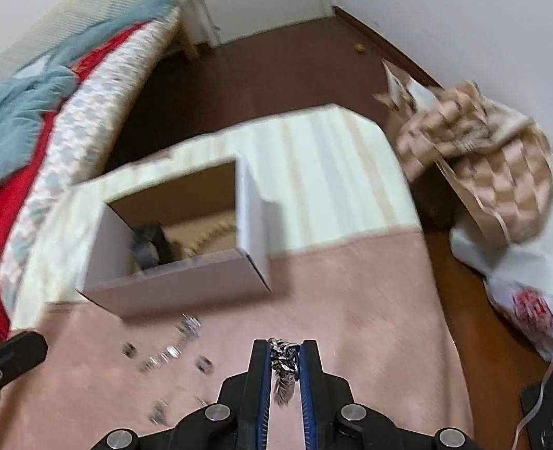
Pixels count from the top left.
**Question:** Let me know the depth of pixel (381, 272).
**Answer:** Roughly 10.9 inches

**Question:** how far away is pixel (381, 272) from pixel (94, 159)
**Answer:** Roughly 26.7 inches

**Question:** What's the distance to pixel (259, 73) from the camera position?
**Answer:** Roughly 62.3 inches

**Question:** Pixel (454, 335) is how far from the camera?
**Answer:** Roughly 23.9 inches

**Question:** What depth does the camera see pixel (94, 159) at?
**Answer:** Roughly 26.0 inches

**Question:** How much further from the lens than pixel (439, 120) is pixel (287, 46)?
**Answer:** Roughly 45.6 inches

**Question:** Work out how far pixel (377, 267) is from the camera's viewpoint.
**Answer:** Roughly 11.1 inches

